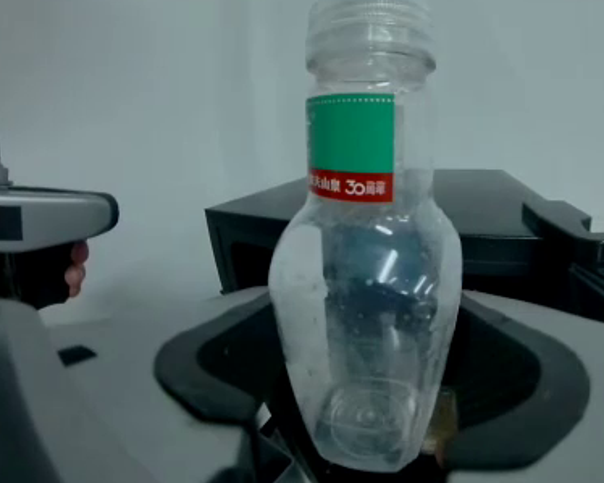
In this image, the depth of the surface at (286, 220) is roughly 23.8 cm.
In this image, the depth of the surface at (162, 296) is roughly 62.2 cm.
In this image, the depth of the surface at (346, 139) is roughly 5.9 cm.
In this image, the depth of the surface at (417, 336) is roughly 6.5 cm.
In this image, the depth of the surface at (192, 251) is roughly 67.3 cm.
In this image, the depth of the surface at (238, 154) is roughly 64.5 cm.
